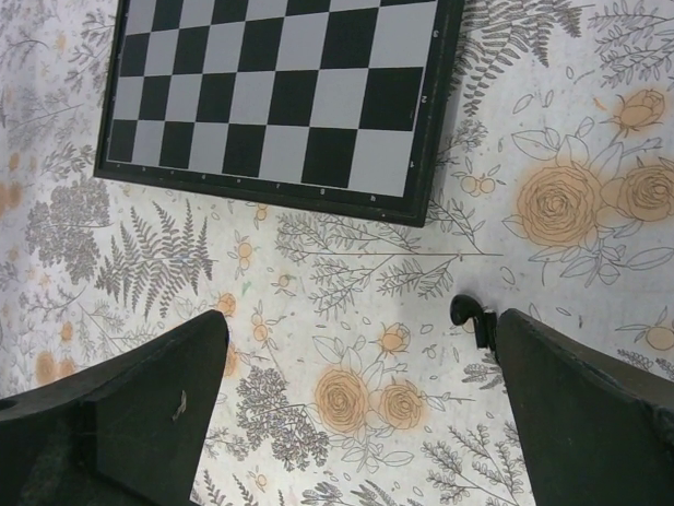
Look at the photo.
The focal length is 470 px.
point (594, 451) vs point (52, 355) nearer camera	Point (594, 451).
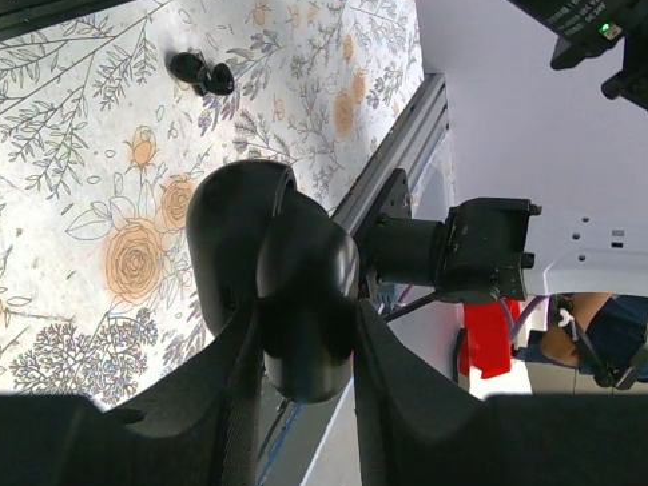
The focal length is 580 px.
point (583, 254) vs point (432, 421) nearer camera	Point (432, 421).
